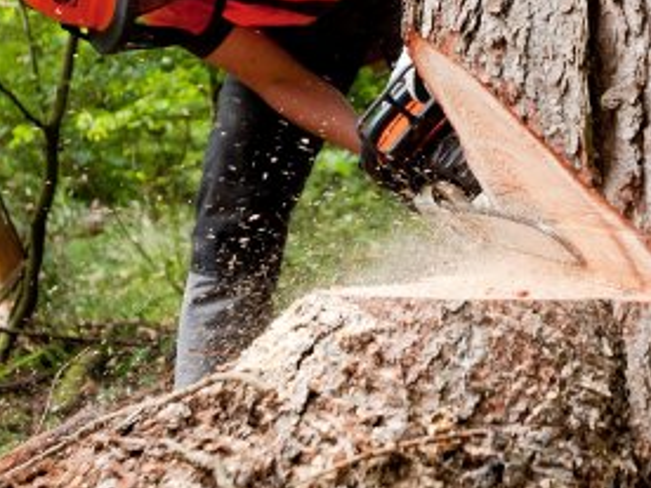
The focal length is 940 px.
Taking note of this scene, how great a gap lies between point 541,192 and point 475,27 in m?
0.29

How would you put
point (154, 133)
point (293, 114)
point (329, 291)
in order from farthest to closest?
1. point (154, 133)
2. point (293, 114)
3. point (329, 291)

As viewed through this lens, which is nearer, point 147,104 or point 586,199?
point 586,199

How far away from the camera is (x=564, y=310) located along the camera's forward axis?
1.49m

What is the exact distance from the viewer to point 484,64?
57.2 inches

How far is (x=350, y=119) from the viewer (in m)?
3.00

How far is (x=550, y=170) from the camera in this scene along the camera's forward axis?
1.43 metres

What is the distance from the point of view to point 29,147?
567cm

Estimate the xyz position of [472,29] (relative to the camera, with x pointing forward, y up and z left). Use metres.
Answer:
(1.45, 0.34, -0.23)

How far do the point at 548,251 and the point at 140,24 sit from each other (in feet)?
5.67

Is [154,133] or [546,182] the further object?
[154,133]

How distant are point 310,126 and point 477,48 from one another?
5.20 feet

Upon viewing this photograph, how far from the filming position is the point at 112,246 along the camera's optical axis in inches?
245

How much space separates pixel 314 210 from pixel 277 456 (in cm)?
332

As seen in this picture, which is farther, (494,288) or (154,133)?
(154,133)

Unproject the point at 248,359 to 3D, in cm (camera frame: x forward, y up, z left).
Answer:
(175, -20, 13)

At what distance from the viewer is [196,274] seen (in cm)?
309

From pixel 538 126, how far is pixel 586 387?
1.34 feet

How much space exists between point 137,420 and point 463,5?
0.91 m

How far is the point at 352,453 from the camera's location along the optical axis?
1483 mm

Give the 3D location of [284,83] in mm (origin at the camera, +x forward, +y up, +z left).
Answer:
(3060, 526, 130)

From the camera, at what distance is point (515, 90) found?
1423 mm

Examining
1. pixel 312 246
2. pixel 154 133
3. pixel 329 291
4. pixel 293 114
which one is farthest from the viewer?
pixel 154 133
